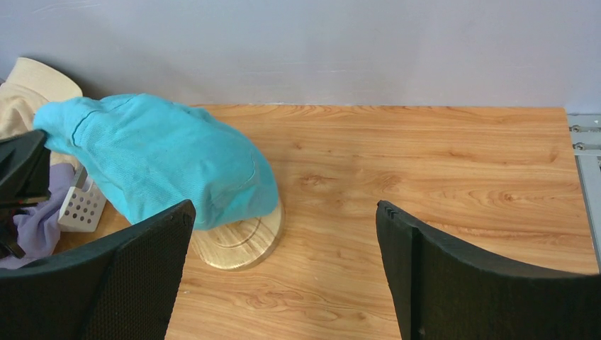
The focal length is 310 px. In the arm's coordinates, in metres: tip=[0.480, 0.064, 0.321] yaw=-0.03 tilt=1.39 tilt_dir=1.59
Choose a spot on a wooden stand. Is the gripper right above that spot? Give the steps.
Wooden stand: at (237, 244)
Going straight down, the gripper lands at: (345, 292)
Error right in the picture ≈ -0.151 m
Error up in the picture ≈ 0.066 m
Picture right, in the arm's axes = (cos(yaw), sin(yaw)) = (cos(-0.03), sin(-0.03)) = (1.000, -0.030)
Picture up, in the arm's axes = (-sin(yaw), cos(yaw)) = (0.030, 1.000)
Move = error right × picture right + error up × picture up = -0.151 × (1.000, -0.030) + 0.066 × (0.030, 1.000) = (-0.149, 0.071) m
Goal = tip + move = (0.480, 0.064) + (-0.149, 0.071) = (0.331, 0.135) m
Length of the move = √((-0.149)² + 0.071²) = 0.165 m
Lined up (within 0.02 m)? 0.165 ≥ 0.02, so no
